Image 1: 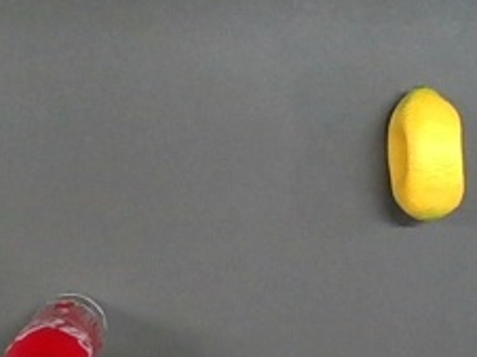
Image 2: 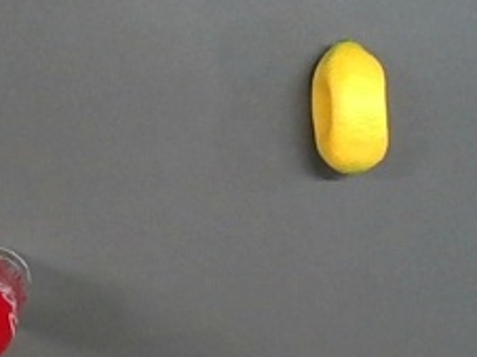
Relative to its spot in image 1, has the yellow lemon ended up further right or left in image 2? left
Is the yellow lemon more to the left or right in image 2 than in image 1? left
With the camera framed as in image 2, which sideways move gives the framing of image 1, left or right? left
